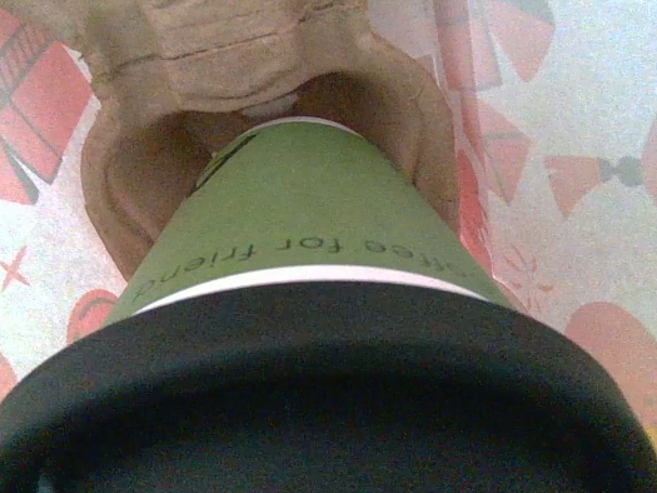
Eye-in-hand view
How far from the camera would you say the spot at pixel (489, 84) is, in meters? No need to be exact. The spot at pixel (489, 84) sits about 0.19m away.
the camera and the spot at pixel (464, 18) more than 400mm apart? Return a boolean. false
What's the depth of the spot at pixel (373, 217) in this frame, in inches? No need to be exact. Depth: 3in.
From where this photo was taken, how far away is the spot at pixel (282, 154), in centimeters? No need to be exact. The camera is 11cm from the spot at pixel (282, 154).
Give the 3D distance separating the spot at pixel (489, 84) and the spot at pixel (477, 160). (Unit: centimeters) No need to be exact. Roughly 3cm in a straight line.
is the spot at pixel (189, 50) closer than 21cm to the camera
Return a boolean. true
